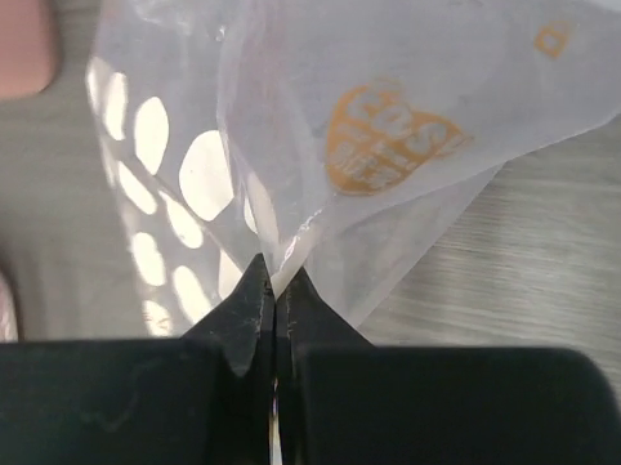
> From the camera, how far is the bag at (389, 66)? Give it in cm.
24.0 cm.
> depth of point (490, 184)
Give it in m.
0.257 m.
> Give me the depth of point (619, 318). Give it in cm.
24.9 cm.
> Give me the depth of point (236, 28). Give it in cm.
27.0 cm.
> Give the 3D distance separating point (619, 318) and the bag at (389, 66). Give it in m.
0.164 m.
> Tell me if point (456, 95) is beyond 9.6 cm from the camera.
Yes.
